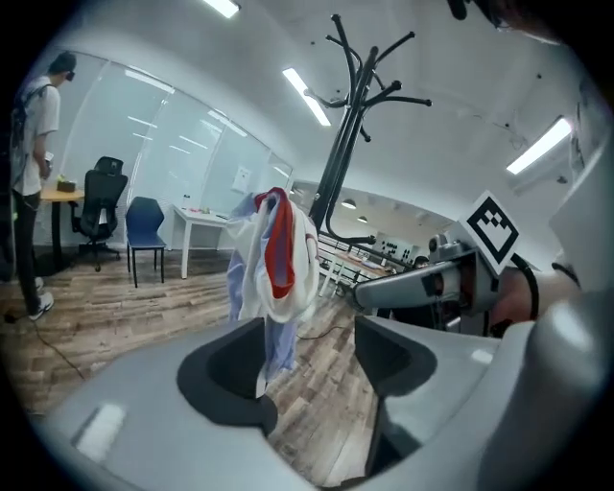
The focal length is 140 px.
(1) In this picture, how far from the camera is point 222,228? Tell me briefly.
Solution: Its depth is about 2.49 m.
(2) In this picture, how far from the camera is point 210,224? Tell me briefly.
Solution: Its depth is about 1.46 m.
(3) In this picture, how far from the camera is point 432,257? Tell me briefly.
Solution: Its depth is about 0.15 m.
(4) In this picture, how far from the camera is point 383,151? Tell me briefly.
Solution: Its depth is about 2.56 m.
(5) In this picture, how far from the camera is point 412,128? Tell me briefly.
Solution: Its depth is about 2.01 m.
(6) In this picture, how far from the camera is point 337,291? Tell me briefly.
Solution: Its depth is about 2.61 m.
